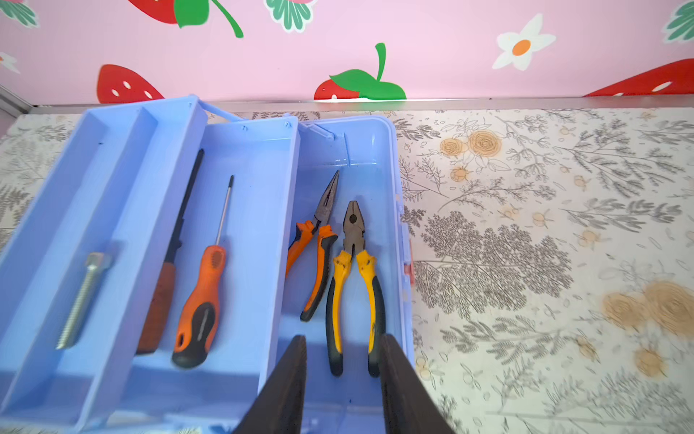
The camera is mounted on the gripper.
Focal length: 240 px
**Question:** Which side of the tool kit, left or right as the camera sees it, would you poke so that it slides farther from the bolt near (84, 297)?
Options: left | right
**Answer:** left

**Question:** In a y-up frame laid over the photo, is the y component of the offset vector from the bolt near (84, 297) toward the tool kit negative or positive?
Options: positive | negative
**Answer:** positive

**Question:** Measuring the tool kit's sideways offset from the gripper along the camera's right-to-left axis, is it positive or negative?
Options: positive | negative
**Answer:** positive

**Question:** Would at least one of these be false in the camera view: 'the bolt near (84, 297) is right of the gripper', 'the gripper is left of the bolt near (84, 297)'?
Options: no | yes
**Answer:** yes

